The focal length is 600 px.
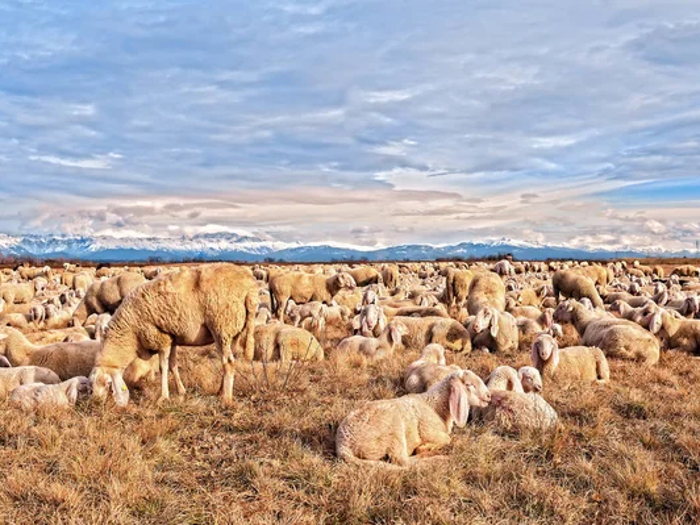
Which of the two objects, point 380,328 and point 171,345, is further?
point 380,328

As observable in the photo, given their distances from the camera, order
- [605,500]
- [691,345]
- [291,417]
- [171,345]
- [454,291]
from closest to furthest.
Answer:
[605,500]
[291,417]
[171,345]
[691,345]
[454,291]

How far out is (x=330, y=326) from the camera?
17479 millimetres

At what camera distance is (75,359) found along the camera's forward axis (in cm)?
1047

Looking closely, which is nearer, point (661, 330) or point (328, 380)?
point (328, 380)

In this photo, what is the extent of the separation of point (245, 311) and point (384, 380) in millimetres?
2545

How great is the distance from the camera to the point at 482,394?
7342 millimetres

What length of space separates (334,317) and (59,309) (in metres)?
8.85

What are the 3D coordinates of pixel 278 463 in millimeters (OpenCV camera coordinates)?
(-717, 2016, 5984)

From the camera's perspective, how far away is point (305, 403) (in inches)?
323

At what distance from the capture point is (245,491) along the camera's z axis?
5.44 metres

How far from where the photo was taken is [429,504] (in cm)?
507

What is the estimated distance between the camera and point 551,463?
6.00 meters

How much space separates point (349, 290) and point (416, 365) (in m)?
15.7

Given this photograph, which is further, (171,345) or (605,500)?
(171,345)

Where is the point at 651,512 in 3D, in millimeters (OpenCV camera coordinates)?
(2579, 2137, 5058)

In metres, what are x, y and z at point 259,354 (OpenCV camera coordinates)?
(-1.85, 1.89, 12.29)

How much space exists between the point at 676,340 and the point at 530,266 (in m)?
48.6

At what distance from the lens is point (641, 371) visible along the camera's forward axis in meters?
10.2

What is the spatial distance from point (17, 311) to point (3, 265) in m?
53.0

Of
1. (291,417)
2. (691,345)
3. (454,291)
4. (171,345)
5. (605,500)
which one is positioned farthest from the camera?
(454,291)

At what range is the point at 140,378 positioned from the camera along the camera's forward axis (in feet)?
30.8

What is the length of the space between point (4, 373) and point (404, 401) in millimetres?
6428
